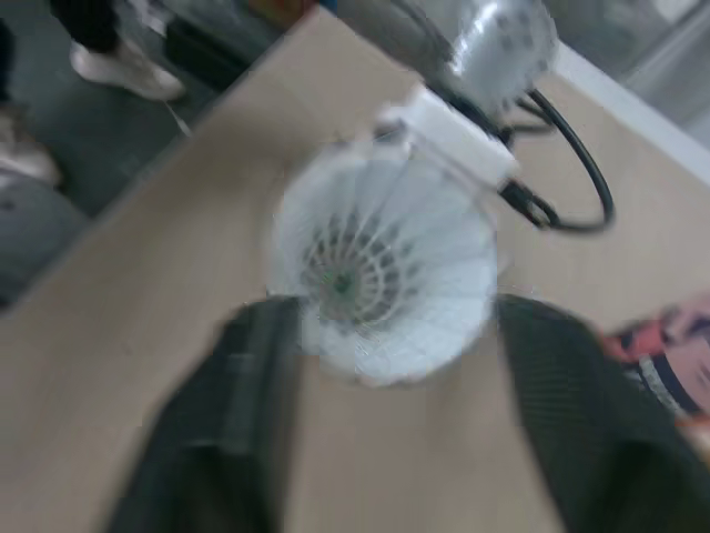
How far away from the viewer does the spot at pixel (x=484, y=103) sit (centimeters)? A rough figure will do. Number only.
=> 22
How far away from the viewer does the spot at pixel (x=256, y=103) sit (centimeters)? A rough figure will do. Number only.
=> 33
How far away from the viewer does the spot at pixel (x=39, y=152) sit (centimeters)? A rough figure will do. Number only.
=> 90
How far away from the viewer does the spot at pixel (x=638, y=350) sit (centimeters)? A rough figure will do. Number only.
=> 25
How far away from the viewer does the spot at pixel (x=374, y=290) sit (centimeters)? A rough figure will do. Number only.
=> 15
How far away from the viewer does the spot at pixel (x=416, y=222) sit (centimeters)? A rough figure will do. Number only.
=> 14
